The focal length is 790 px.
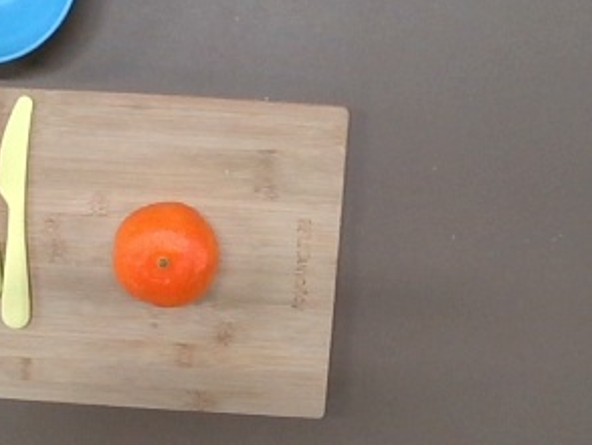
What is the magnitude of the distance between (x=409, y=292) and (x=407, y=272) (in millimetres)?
16

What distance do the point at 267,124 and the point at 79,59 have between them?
0.15 meters

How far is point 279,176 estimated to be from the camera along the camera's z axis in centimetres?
57.6

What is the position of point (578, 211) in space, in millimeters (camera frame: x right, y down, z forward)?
(210, -8, 609)

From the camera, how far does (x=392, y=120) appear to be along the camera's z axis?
0.59 meters

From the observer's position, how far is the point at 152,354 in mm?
589

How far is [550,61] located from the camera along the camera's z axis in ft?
1.94

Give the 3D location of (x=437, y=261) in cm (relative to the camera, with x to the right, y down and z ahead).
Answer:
(10.5, 3.0, 60.7)

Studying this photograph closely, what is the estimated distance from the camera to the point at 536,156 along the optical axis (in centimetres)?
60.0

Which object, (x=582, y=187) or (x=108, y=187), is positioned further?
(x=582, y=187)

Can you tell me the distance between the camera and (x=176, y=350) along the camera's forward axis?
1.935ft

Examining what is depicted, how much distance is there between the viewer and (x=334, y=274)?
59.1 centimetres

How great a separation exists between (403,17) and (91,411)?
0.38 m

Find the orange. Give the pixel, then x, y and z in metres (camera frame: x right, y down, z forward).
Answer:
(162, 255), at (-0.090, 0.022, 0.519)

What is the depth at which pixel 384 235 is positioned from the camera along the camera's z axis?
0.60 meters

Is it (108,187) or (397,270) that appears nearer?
(108,187)

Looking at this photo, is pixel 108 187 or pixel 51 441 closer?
pixel 108 187

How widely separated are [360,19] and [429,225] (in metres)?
0.16
